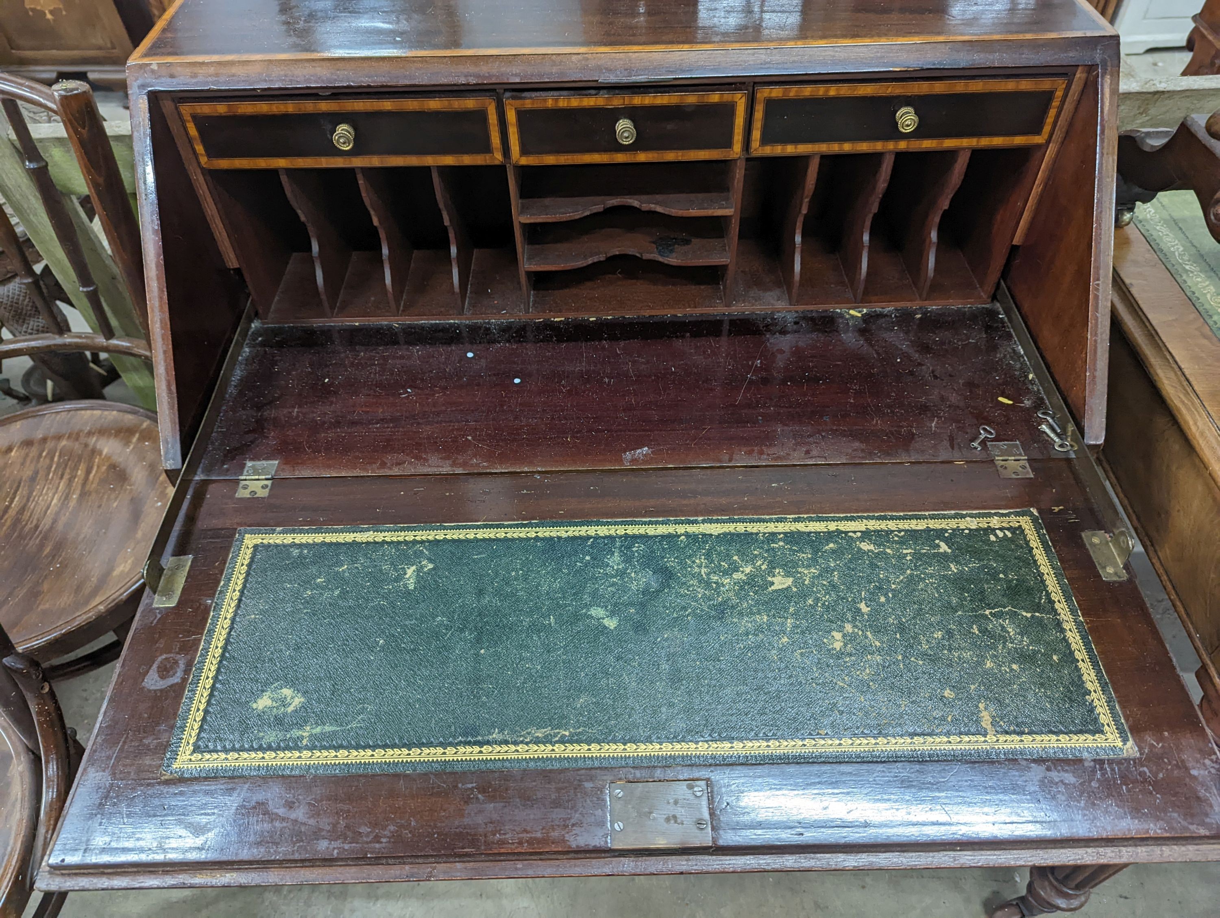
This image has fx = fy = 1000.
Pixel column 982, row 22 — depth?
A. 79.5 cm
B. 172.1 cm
A
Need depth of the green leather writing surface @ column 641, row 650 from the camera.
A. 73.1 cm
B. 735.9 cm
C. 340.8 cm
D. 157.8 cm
A
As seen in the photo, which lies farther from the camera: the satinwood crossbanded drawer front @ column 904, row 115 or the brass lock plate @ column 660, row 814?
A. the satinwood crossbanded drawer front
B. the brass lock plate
A
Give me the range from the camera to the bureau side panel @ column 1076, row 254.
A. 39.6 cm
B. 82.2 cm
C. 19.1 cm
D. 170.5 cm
B
